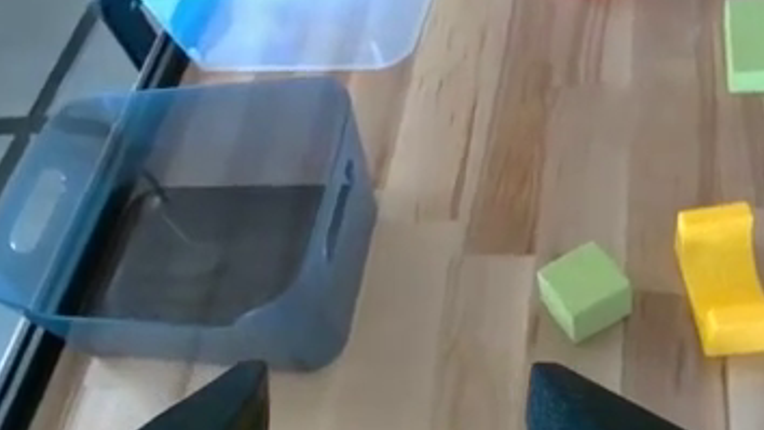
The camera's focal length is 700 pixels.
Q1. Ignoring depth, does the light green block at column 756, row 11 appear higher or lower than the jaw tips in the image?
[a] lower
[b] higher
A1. b

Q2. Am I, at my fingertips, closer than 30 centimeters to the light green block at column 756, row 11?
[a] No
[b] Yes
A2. a

